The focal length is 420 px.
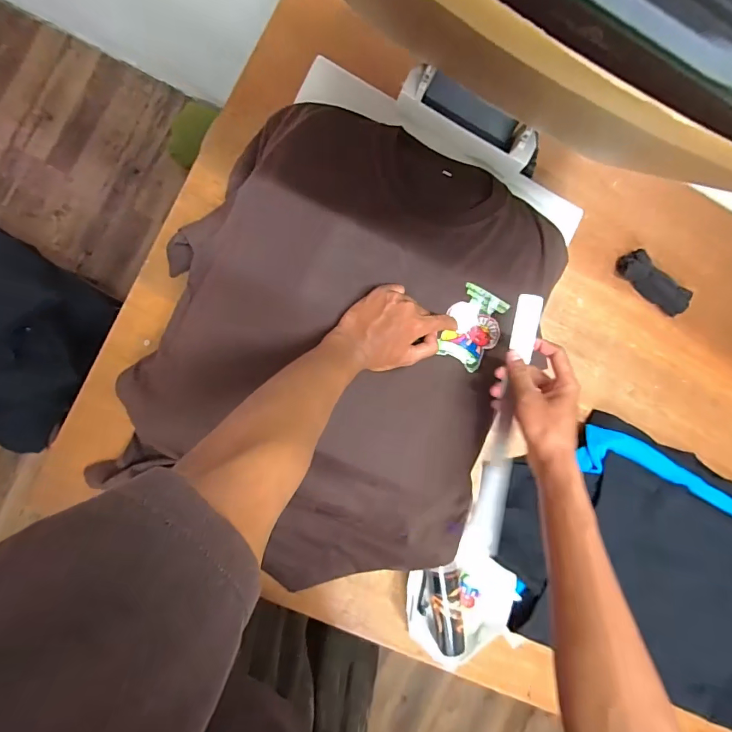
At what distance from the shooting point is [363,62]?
2.145 feet

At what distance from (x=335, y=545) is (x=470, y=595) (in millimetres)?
230

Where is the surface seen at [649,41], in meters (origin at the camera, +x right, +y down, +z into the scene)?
(0.117, -0.133, 0.172)

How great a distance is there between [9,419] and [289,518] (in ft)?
2.153

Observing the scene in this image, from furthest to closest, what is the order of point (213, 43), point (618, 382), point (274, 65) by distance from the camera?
1. point (213, 43)
2. point (618, 382)
3. point (274, 65)

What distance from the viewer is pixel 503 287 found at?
22.01 inches

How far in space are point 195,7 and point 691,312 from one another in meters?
1.418

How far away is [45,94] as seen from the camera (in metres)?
1.403

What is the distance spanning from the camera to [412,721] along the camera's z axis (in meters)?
1.500

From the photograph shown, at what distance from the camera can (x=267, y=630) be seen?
0.569 meters

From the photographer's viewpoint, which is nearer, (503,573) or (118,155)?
(503,573)

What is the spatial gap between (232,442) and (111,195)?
1.466m

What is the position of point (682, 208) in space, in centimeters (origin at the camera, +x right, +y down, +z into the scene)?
(51.4, -25.5, 67.9)

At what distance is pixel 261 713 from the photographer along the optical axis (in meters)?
0.441

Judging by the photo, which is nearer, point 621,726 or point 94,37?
point 621,726

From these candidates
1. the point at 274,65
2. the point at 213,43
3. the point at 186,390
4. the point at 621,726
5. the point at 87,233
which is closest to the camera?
the point at 621,726

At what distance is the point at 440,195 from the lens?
541 millimetres

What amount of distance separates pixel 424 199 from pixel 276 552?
1.753ft

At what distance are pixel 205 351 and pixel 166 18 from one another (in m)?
1.199

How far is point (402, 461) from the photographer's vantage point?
1.829ft

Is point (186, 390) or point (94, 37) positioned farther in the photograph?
point (94, 37)

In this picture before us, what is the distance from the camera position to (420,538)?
0.574 meters

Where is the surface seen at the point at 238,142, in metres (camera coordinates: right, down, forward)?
(-0.192, -0.336, 0.628)
